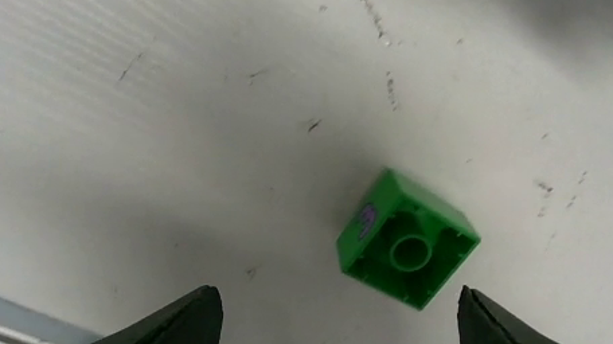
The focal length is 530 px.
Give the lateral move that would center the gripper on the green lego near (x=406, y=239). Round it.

0.02 meters right or so.

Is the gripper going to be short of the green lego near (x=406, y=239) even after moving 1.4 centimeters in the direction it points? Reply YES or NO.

YES

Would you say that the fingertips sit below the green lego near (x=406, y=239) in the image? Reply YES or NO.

YES.

